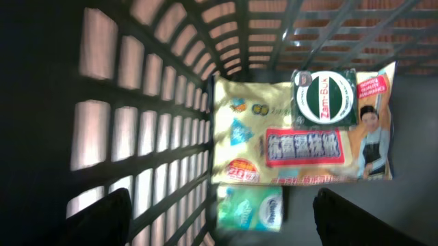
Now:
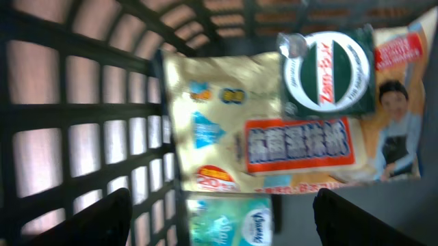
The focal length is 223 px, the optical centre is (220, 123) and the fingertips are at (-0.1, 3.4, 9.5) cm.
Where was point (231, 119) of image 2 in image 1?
[258, 126]
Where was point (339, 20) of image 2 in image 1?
[333, 64]
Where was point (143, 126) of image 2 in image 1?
[193, 125]
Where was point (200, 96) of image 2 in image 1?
[239, 107]
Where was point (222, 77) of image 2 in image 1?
[252, 96]
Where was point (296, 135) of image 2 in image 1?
[302, 141]
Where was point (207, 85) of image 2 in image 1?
[243, 101]
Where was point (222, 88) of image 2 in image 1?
[253, 103]
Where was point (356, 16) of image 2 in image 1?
[345, 62]
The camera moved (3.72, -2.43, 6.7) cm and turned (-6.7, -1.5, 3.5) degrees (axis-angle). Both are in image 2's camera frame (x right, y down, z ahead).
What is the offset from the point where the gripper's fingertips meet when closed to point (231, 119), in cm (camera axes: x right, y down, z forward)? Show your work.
In image 1: (258, 126)
Lens distortion: small
Corrected for the turn = (258, 126) rotated by (6.7, 1.5, -3.5) degrees = (264, 97)
Disparity in x = 264 − 231 = 33 px
Pixels from centre = 264 − 220 = 44 px
Depth = (focal length × move right − pixels from centre × move ahead) ÷ disparity = (223 × 3.72 − 44 × 6.7) ÷ 33 = (829.56 − 294.8) ÷ 33 = 534.76 ÷ 33 = 16.2 cm
Right of the camera = (x − centre x) × depth ÷ focal length = (231 − 220) × 16.2 ÷ 223 = 0.8 cm
Down from the camera = (y − centre y) × depth ÷ focal length = (119 − 123) × 16.2 ÷ 223 = -0.3 cm
Offset = (right, down, depth) − fingertips = (0.8, -0.3, 16.2) − (-0.1, 3.4, 9.5) = (0.9, -3.7, 6.7) cm
Would closing now pinch that exact spot? no
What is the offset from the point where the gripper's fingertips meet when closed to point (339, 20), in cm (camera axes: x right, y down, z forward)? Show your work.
In image 1: (333, 64)
Lens distortion: small
Corrected for the turn = (333, 64) rotated by (6.7, 1.5, -3.5) degrees = (340, 27)
Disparity in y = 27 − 20 = 7 px, too small to triangulate
Estimated depth ≈ 15.0 cm
Right of the camera = (x − centre x) × depth ÷ focal length = (339 − 220) × 15.0 ÷ 223 = 8.0 cm
Down from the camera = (y − centre y) × depth ÷ focal length = (20 − 123) × 15.0 ÷ 223 = -6.9 cm
Offset = (right, down, depth) − fingertips = (8.0, -6.9, 15.0) − (-0.1, 3.4, 9.5) = (8.1, -10.3, 5.5) cm
Would closing now pinch that exact spot? no
